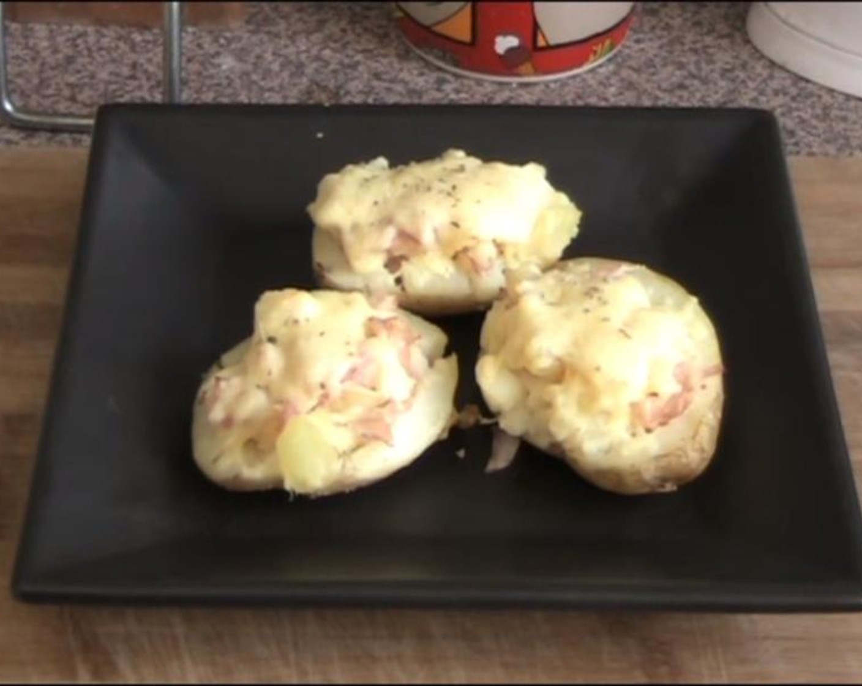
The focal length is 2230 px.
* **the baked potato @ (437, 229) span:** 0.091 m
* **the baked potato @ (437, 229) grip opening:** 0.052 m
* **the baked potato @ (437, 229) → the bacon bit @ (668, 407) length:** 0.103 m
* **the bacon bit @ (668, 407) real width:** 0.011 m
